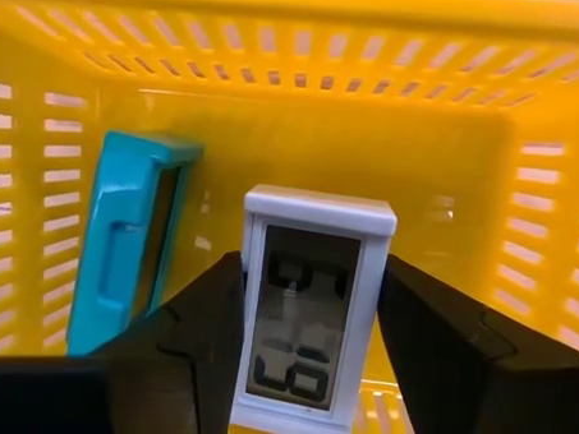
Quick one: fingertip distance to the white clock near x=309, y=308?
1.3 cm.
